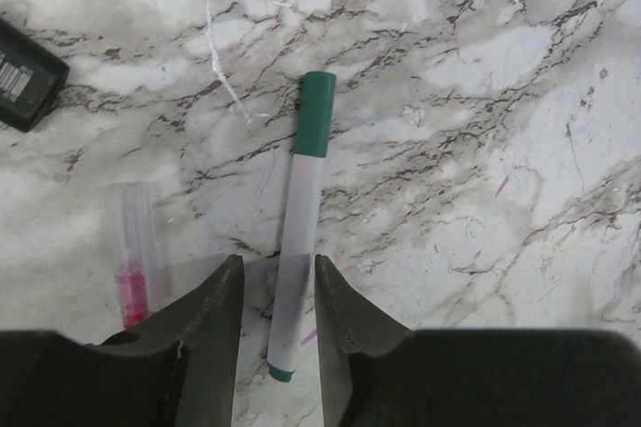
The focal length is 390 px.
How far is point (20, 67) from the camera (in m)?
0.105
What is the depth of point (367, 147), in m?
0.163
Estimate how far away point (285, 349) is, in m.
0.161
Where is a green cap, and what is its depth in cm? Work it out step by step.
Position in the image: (317, 96)
Edges: (310, 155), (320, 71)
Span in the image = √((320 - 310)² + (155 - 71)²) = 85 px
Actual span ≈ 3.0 cm
Distance from the camera = focal length × actual span / span in the image = 390 × 3.0 / 85 = 13.8 cm
